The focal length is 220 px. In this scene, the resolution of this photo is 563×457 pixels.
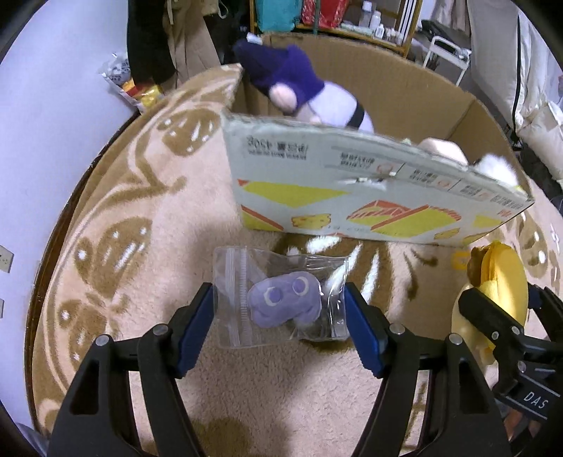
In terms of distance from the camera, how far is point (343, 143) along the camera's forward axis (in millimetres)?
80

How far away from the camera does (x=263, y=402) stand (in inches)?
4.80

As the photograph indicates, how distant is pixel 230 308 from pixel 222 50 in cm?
107.8

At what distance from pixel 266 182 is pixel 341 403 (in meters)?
0.168

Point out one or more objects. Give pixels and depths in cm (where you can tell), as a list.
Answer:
- cardboard box (369, 196): 11.4 cm
- white wall (52, 140)
- clear zip bag (281, 299)

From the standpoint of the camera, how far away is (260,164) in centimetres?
9.8

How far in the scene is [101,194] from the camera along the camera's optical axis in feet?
0.694

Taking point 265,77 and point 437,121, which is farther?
point 437,121

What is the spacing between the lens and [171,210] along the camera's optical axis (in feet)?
0.621

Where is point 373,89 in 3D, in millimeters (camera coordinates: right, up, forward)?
(98, 143, 173)

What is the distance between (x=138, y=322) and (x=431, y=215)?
0.241 meters

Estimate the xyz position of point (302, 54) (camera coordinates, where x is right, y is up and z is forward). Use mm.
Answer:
(12, 87, 82)

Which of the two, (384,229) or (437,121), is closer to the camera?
(384,229)

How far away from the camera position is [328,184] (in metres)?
0.109

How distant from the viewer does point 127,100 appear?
2.228 feet

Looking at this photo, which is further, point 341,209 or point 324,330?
point 341,209

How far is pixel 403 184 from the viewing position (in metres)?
0.099

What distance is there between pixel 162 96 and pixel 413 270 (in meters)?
1.071
